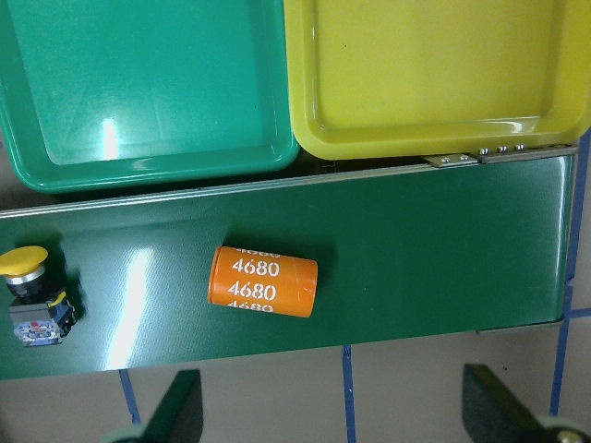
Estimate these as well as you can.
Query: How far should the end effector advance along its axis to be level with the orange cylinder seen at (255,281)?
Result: about 0.169 meters
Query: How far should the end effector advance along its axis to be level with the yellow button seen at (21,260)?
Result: about 0.172 meters
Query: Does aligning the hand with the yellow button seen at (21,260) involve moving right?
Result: no
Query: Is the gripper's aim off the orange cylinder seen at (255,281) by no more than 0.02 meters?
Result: no
